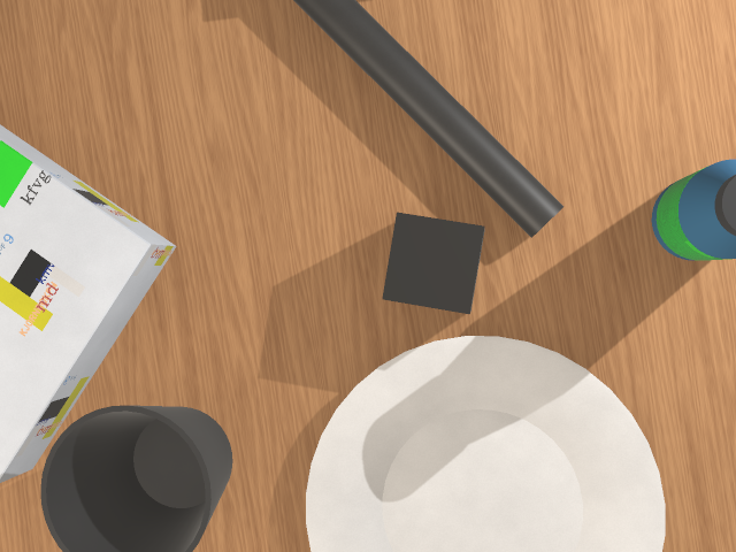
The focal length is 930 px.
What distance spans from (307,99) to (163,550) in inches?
10.52

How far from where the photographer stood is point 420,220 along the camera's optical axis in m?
0.493

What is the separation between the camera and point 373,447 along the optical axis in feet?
1.754

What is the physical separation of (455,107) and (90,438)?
270 millimetres

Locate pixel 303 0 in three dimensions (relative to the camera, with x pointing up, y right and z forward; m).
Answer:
(0.157, -0.037, 0.527)

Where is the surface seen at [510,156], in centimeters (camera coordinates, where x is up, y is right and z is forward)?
(6.6, 7.9, 51.4)

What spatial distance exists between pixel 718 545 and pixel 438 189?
0.255 m

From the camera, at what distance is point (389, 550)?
21.21 inches

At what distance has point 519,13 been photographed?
1.747 feet

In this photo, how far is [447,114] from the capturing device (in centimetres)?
51.3

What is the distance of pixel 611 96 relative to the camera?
52.6 cm

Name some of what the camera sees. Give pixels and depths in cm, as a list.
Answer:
- bottle (722,212): 40.2 cm
- block (434,262): 49.2 cm
- cup (135,480): 55.6 cm

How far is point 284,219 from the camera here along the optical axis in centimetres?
55.0

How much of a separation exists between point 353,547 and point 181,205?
22.6 centimetres

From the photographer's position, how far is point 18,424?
20.67 inches
